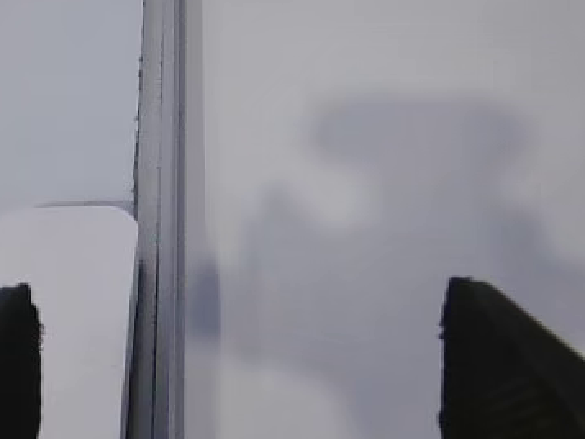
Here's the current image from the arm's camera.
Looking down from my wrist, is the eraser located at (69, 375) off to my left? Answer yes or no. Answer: Yes.
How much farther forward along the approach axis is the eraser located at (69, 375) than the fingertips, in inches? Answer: Around 4.8in.
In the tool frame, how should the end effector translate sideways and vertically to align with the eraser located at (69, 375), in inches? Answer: 2.2in to the left, 4.1in down.
